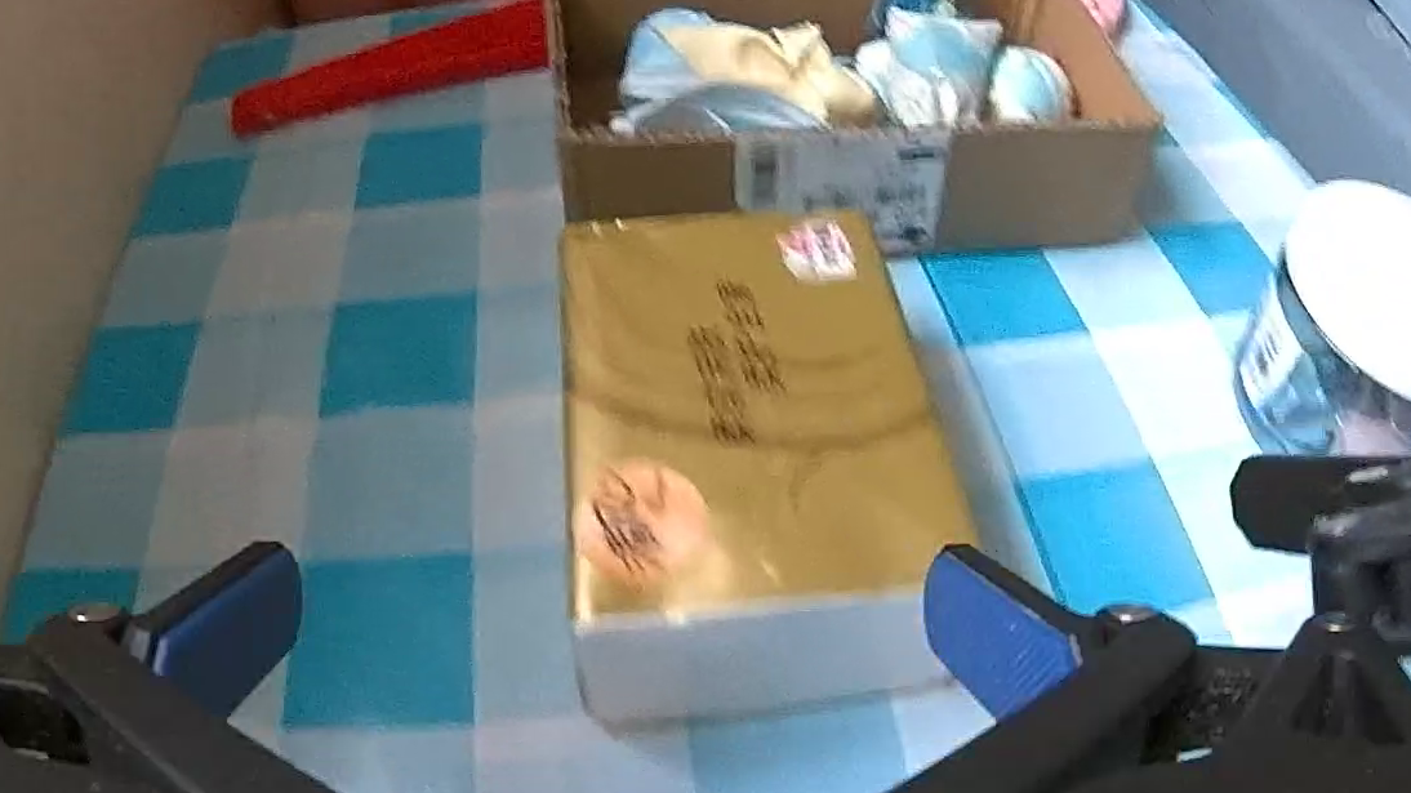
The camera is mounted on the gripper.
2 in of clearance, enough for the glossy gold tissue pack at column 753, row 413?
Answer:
no
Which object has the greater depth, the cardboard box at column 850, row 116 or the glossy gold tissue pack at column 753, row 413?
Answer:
the cardboard box
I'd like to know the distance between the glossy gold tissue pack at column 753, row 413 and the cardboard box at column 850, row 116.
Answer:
14.1 cm
